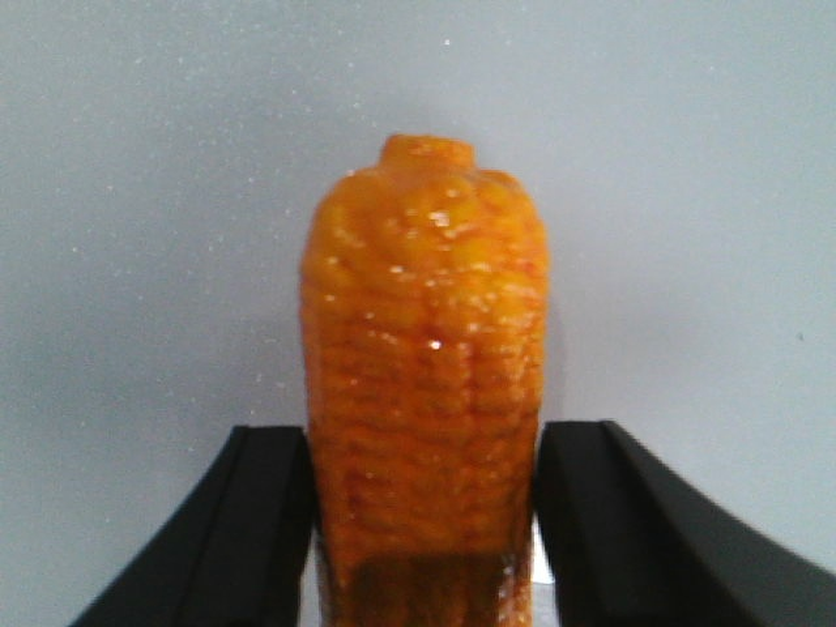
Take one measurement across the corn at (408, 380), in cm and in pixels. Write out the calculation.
Actual span ≈ 3.9 cm
Opposite edges: (306, 380), (542, 380)
Span in pixels = 542 − 306 = 236 px
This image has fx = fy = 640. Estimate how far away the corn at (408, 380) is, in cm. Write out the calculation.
Depth = focal length × actual span ÷ span in pixels = 640 × 3.9 ÷ 236 = 10.6 cm
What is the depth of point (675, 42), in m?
0.14
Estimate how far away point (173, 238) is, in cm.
14.2
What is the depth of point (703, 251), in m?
0.15
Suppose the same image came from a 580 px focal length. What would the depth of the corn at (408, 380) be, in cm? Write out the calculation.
Depth = focal length × actual span ÷ span in pixels = 580 × 3.9 ÷ 236 = 9.6 cm
